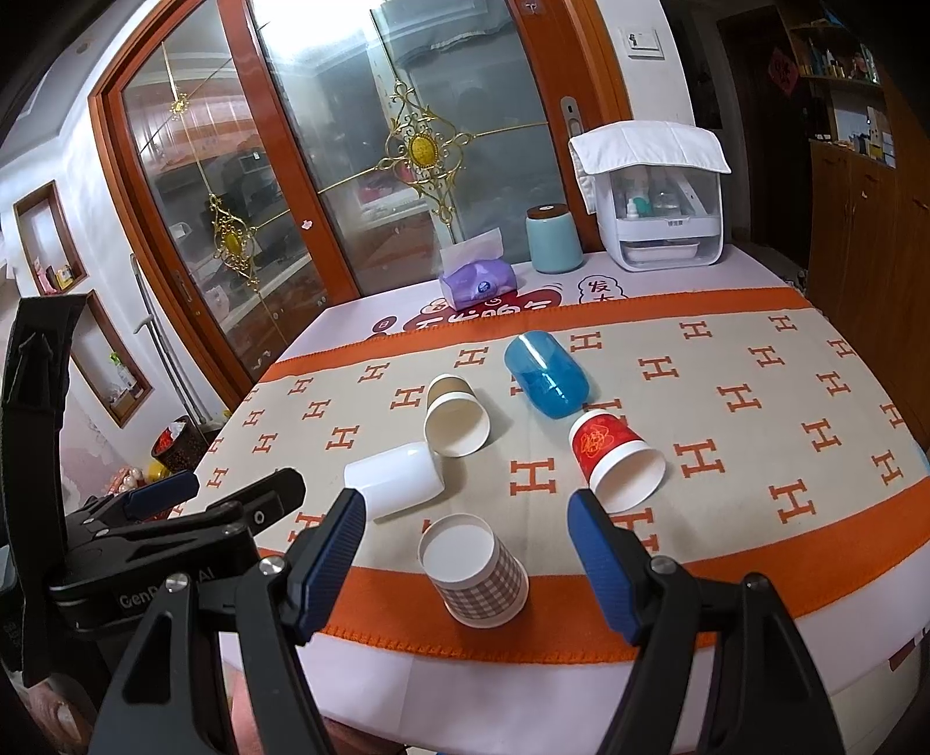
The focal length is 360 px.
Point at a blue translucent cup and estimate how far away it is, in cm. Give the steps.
Pixel: (547, 372)
Endpoints: (524, 393), (570, 356)
Apparent size = √((570 - 524)² + (393 - 356)²) = 59 px
Real size ≈ 6.8 cm
Depth = focal length × real size / apparent size = 360 × 6.8 / 59 = 41.5 cm
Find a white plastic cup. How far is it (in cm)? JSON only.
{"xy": [396, 477], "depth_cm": 33.1}
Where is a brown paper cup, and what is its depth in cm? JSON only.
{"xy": [457, 419], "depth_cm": 38.4}
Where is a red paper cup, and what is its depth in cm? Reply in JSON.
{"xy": [616, 459], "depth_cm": 25.2}
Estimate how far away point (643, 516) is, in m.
0.274
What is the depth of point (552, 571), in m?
0.265
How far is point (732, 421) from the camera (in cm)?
30.9
